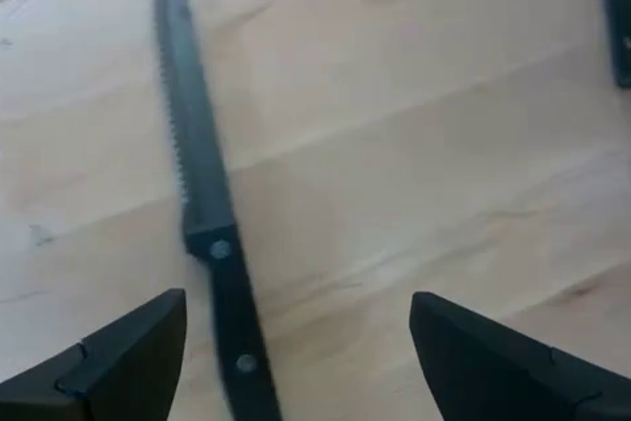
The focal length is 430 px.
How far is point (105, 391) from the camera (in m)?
0.06
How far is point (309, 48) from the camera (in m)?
0.17
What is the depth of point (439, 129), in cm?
17.5
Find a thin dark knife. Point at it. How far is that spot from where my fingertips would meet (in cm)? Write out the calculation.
Where the fingertips would meet: pixel (297, 315), depth ≈ 11.0 cm
Thin dark knife: pixel (228, 296), depth ≈ 15.0 cm
Ahead = object depth - fingertip depth = 15.0 - 11.0 = 4.0 cm
Right of the fingertips ≈ -2.1 cm
Down from the fingertips ≈ 0.0 cm
Straight-line distance = √(ahead² + right² + down²) = √(4.0² + (-2.1)² + 0.0²) = 4.5 cm
